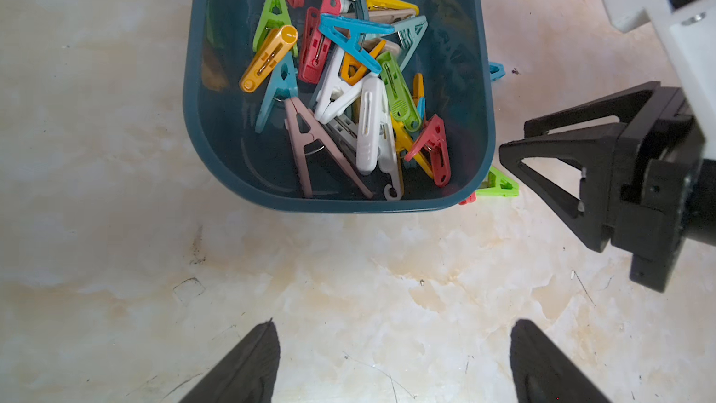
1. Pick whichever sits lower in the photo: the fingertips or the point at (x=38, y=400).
The point at (x=38, y=400)
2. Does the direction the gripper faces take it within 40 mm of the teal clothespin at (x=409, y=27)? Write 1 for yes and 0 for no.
0
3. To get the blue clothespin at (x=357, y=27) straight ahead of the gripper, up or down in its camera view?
Up
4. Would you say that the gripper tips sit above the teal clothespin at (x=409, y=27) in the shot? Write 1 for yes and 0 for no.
0
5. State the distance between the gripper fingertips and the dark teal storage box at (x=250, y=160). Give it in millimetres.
141 mm
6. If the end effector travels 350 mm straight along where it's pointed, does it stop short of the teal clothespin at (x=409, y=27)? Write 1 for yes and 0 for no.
0
